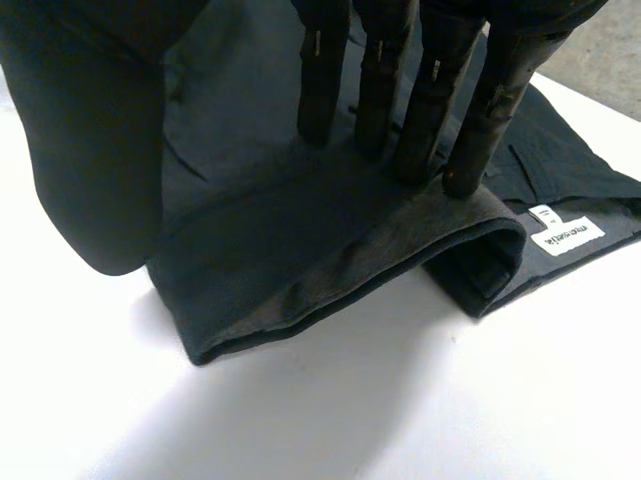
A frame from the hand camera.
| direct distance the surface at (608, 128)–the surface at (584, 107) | 58 mm |
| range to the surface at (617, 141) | 512 mm |
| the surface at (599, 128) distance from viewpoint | 529 mm |
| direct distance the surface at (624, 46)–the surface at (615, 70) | 32 mm |
